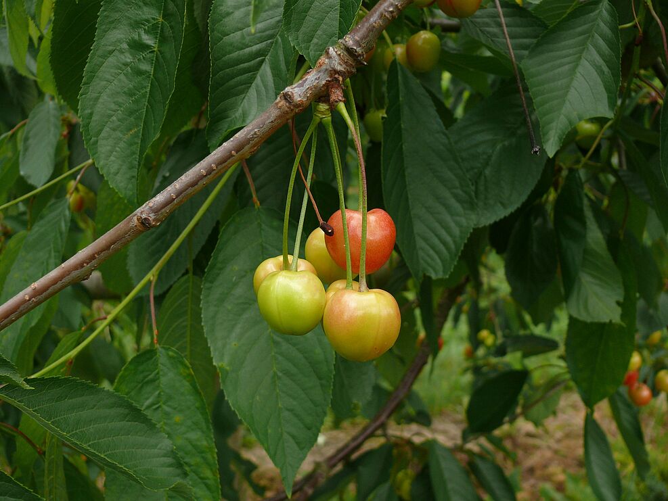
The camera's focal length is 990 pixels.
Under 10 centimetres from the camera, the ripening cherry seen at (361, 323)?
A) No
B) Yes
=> A)
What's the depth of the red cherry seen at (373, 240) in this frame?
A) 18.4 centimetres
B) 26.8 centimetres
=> B)
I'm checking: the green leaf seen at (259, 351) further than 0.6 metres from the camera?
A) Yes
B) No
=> B)
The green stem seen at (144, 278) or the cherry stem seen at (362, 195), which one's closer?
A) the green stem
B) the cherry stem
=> B)
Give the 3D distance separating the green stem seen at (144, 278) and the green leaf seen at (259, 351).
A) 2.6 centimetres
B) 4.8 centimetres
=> B)
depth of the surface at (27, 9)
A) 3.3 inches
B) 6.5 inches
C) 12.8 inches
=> C)
